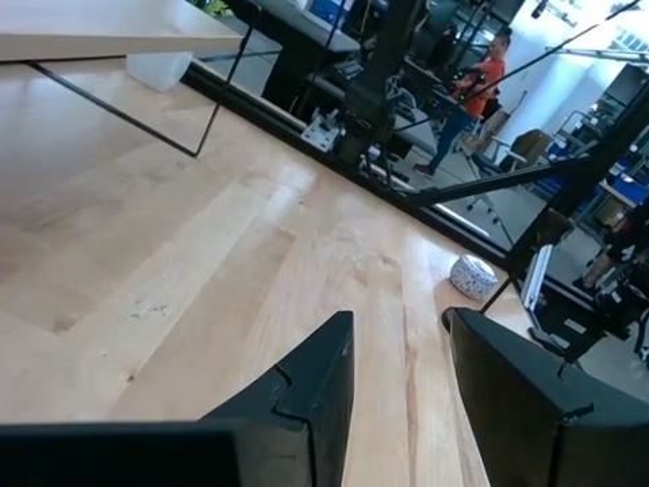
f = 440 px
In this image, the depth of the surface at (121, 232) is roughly 356 millimeters.
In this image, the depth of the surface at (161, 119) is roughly 571 millimeters.
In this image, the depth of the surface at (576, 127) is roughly 4104 millimeters.
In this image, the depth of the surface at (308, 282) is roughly 431 millimeters.
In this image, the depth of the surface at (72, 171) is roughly 391 millimeters.
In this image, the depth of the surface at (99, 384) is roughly 244 millimeters.
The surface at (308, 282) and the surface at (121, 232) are 169 millimeters apart.
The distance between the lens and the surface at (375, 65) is 664 millimeters.
